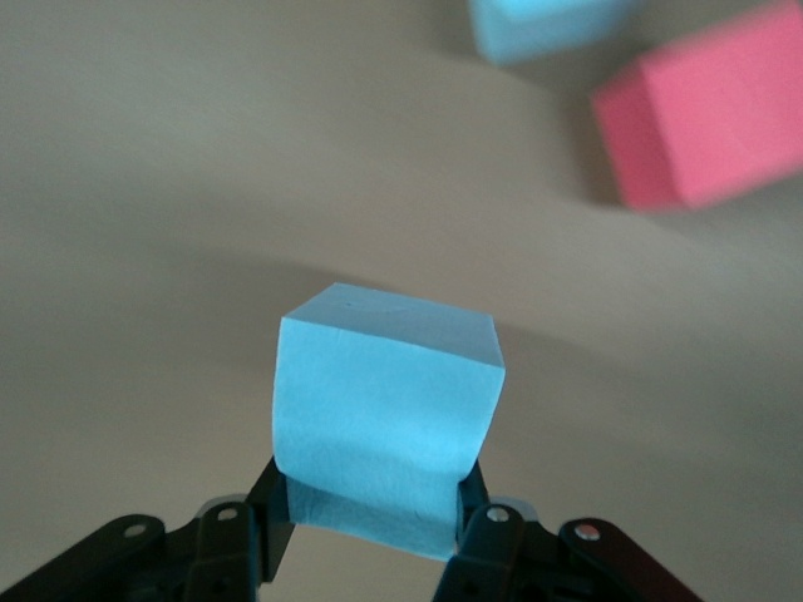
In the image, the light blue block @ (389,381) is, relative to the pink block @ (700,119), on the left.
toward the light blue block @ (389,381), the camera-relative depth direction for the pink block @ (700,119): closer
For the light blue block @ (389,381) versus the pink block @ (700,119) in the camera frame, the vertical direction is down.
